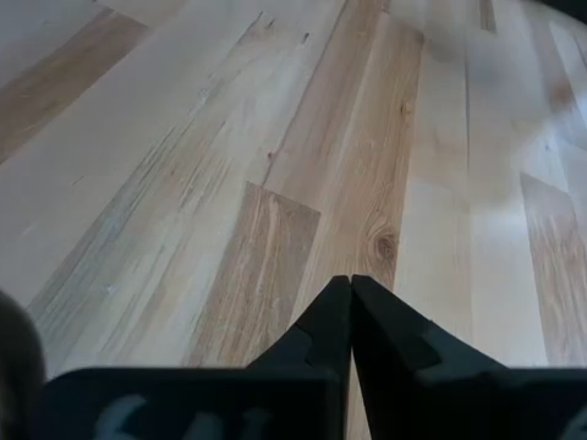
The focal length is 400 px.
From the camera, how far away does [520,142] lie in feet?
1.00

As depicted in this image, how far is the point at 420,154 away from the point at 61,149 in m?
0.20

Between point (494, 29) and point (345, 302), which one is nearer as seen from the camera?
point (345, 302)

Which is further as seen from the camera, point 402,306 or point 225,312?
point 225,312

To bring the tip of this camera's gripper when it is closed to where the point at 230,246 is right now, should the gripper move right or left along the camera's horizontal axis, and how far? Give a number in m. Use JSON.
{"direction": "left", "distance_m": 0.044}

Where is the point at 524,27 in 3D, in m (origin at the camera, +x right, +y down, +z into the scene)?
(0.287, -0.239, 0.474)

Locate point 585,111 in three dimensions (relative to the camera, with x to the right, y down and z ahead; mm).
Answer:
(297, -110, 383)

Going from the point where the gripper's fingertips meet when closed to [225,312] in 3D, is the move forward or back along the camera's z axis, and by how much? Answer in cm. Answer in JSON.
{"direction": "forward", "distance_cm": 5.0}

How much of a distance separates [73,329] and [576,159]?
37.4 centimetres

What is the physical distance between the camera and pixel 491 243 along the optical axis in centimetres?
22.7

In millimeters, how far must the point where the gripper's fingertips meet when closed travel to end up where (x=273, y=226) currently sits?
86

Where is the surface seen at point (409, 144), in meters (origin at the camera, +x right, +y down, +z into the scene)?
(0.077, -0.050, 0.259)

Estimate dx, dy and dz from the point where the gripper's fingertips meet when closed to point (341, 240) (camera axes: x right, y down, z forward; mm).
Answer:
(8, -10, 88)

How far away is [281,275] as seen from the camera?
17.5cm

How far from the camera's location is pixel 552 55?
1.469ft

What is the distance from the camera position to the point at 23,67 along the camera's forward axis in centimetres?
20.0

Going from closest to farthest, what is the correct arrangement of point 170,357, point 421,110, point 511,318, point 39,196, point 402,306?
point 402,306 → point 170,357 → point 39,196 → point 511,318 → point 421,110

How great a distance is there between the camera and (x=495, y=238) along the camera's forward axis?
0.760 ft

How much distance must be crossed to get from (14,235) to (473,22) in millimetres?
467

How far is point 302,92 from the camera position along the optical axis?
10.12 inches

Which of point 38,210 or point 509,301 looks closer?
point 38,210

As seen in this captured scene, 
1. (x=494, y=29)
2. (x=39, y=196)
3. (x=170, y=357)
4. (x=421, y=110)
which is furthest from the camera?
(x=494, y=29)

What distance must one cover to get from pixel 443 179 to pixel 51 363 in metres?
0.22

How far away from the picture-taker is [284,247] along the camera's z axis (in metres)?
0.18

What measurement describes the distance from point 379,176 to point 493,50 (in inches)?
10.74

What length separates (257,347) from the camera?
15.4 centimetres

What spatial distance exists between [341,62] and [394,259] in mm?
166
